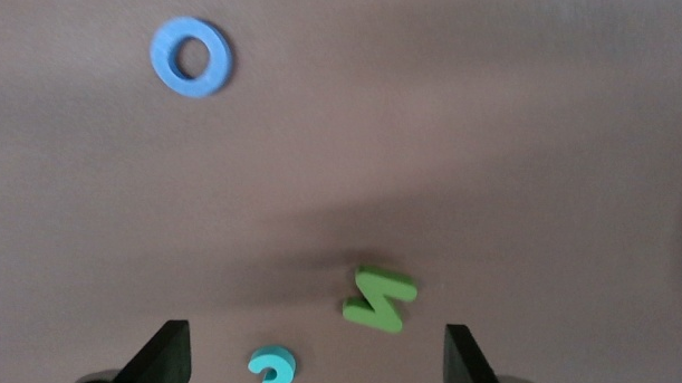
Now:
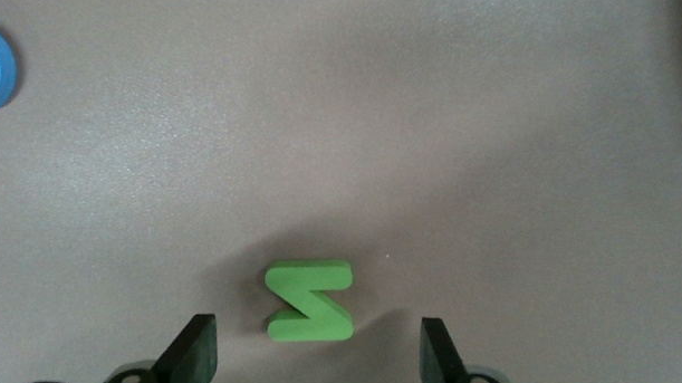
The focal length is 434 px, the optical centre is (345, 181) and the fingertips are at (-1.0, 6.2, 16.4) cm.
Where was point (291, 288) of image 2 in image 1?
[370, 288]
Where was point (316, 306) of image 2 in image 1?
[383, 306]
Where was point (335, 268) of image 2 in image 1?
[406, 285]
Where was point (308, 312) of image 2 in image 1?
[376, 308]
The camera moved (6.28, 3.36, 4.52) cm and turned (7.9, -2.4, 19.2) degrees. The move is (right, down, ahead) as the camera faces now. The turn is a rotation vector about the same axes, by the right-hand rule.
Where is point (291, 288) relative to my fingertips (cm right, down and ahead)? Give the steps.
Same point in image 1: (370, 288)
Lens distortion: small
Corrected for the turn = (370, 288) rotated by (-7.9, 2.4, -19.2) degrees = (435, 335)
Parallax in x = 435 - 291 = 144 px
Pixels from centre = 435 - 345 = 90 px
Depth = (focal length · move right - pixels from centre · move ahead) / parallax = (434 · 6.28 - 90 · 4.52) / 144 = (2725.52 - 406.8) / 144 = 2318.72 / 144 = 16.1 cm
Right of the camera = (x - centre x) · depth / focal length = (291 - 345) · 16.1 / 434 = -2.0 cm
Down from the camera = (y - centre y) · depth / focal length = (288 - 181) · 16.1 / 434 = 4.0 cm
Offset = (right, down, depth) - fingertips = (-2.0, 4.0, 16.1) - (-1.0, 6.2, 16.4) = (-1.0, -2.2, -0.3) cm
Is that point where the fingertips would close? no
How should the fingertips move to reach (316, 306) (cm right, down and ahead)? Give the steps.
Same point in image 1: (383, 306)
Lens distortion: small
Corrected for the turn = (383, 306) rotated by (-7.9, 2.4, -19.2) degrees = (455, 350)
Parallax in x = 455 - 316 = 139 px
Pixels from centre = 455 - 345 = 110 px
Depth = (focal length · move right - pixels from centre · move ahead) / parallax = (434 · 6.28 - 110 · 4.52) / 139 = (2725.52 - 497.2) / 139 = 2228.32 / 139 = 16.0 cm
Right of the camera = (x - centre x) · depth / focal length = (316 - 345) · 16.0 / 434 = -1.1 cm
Down from the camera = (y - centre y) · depth / focal length = (306 - 181) · 16.0 / 434 = 4.6 cm
Offset = (right, down, depth) - fingertips = (-1.1, 4.6, 16.0) - (-1.0, 6.2, 16.4) = (-0.1, -1.6, -0.4) cm
Is that point where the fingertips would close? maybe
